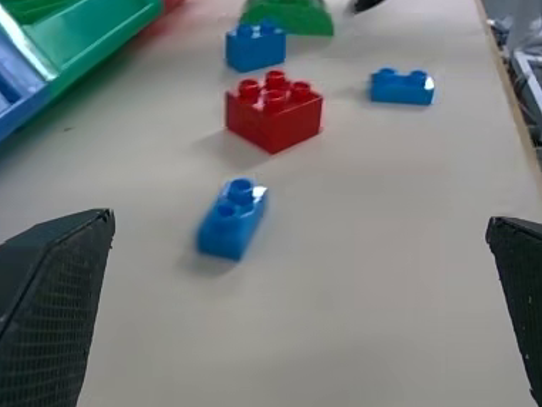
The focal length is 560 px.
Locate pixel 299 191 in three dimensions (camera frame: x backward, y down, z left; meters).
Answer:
(-0.222, -0.005, -0.011)

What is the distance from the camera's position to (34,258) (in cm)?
7.2

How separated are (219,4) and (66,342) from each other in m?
0.373

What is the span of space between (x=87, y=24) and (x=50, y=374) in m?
0.218

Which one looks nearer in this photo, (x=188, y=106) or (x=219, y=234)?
(x=219, y=234)

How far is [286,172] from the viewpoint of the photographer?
0.233 metres

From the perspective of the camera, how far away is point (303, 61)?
0.327m

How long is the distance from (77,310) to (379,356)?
9.8 centimetres

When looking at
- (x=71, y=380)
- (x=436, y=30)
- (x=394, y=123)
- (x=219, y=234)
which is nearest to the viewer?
(x=71, y=380)

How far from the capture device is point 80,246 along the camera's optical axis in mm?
85

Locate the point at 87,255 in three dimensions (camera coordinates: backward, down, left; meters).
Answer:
(-0.088, 0.008, 0.029)

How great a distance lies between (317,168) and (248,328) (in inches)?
3.66

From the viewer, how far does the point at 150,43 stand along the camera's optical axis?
1.134 feet

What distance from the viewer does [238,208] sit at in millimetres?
189

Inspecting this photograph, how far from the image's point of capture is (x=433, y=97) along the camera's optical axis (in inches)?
11.12

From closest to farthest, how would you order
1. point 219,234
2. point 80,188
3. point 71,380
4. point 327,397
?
1. point 71,380
2. point 327,397
3. point 219,234
4. point 80,188

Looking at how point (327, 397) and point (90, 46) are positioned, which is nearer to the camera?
point (327, 397)

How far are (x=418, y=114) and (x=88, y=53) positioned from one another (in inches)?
6.25

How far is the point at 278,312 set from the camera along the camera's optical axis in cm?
17.0

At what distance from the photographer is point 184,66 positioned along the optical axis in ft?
1.045

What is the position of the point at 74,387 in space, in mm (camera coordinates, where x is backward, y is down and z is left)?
(-81, 27, 29)

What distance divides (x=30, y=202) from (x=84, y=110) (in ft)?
0.256

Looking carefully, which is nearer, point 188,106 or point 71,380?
point 71,380
